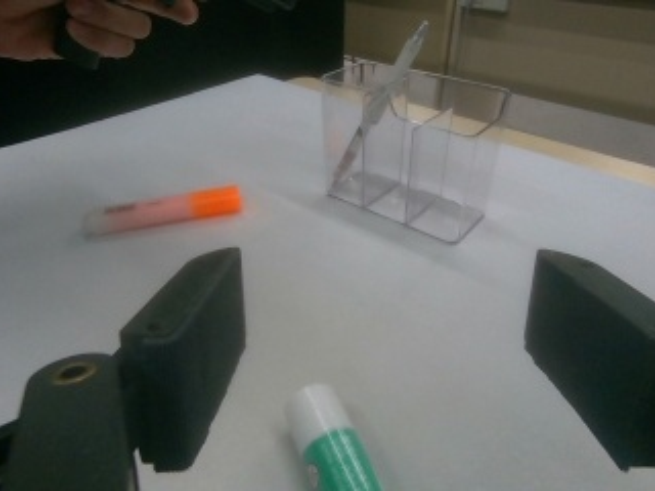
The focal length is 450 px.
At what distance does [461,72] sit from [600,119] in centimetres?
57.5

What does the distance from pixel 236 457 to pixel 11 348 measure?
15.3 centimetres

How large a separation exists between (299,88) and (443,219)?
380 millimetres

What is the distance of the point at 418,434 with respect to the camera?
8.23 inches

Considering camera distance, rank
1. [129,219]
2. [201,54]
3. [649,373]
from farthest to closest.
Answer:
[201,54] > [129,219] > [649,373]

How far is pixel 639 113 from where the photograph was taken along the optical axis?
4.732 ft

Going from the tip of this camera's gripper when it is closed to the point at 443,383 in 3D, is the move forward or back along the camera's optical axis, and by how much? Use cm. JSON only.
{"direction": "forward", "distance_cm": 12.0}

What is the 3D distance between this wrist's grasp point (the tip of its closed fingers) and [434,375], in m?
0.146

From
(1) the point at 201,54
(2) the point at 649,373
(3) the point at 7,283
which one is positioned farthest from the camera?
(1) the point at 201,54

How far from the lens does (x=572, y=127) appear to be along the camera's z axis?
1.689m

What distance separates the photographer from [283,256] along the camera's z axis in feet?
1.054

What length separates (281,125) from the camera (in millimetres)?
516

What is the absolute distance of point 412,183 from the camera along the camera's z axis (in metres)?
0.324

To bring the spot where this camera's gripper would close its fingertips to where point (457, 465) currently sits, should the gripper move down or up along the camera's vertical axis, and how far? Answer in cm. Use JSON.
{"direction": "down", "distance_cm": 9.2}

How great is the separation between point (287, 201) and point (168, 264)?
11.4 cm

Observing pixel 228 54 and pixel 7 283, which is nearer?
pixel 7 283

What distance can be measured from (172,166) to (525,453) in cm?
38.0

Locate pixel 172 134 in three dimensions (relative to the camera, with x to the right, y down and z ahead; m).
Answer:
(-0.172, -0.124, 0.502)

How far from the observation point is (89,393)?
58 mm

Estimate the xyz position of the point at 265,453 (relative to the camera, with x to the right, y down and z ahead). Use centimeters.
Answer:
(-2.8, 9.5, 20.4)

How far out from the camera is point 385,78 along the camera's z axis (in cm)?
35.6

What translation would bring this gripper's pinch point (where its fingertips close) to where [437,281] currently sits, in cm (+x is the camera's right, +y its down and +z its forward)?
(6.0, 1.8, 18.5)

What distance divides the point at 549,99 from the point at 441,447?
1738mm

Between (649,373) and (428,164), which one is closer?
(649,373)

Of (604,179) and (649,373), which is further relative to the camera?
(604,179)

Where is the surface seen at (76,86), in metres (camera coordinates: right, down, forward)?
(-0.471, -0.299, 0.852)

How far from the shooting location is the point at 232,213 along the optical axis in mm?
369
